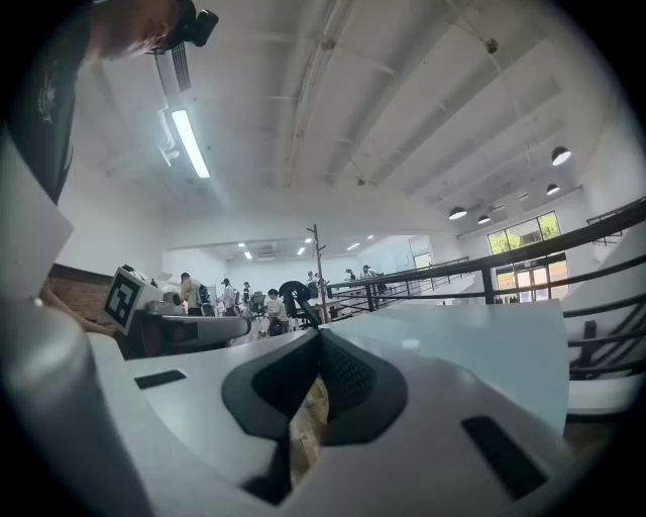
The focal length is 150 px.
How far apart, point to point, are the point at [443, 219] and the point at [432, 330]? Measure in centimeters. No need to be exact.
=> roughly 653 centimeters
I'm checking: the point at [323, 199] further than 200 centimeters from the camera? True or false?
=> true
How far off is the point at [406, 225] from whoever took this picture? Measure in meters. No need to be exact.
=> roughly 4.56 meters
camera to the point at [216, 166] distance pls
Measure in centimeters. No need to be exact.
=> roughly 239 centimeters
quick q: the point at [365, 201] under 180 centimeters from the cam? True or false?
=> false
